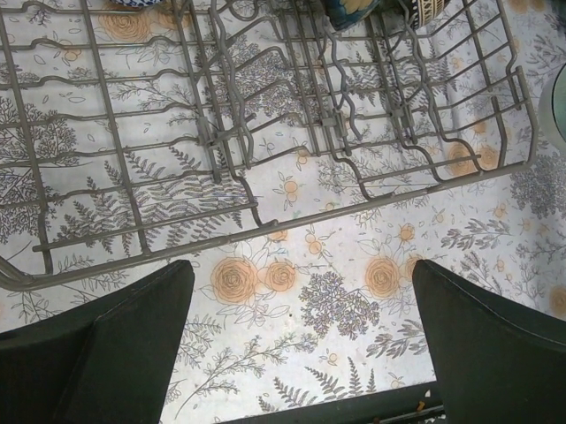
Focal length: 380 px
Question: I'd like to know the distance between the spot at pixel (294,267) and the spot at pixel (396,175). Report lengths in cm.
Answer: 14.7 centimeters.

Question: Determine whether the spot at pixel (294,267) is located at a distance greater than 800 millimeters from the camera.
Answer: No.

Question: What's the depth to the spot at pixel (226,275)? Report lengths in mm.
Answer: 326 millimeters.

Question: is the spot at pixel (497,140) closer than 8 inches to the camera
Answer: No.

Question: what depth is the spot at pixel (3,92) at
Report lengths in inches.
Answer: 11.6 inches.

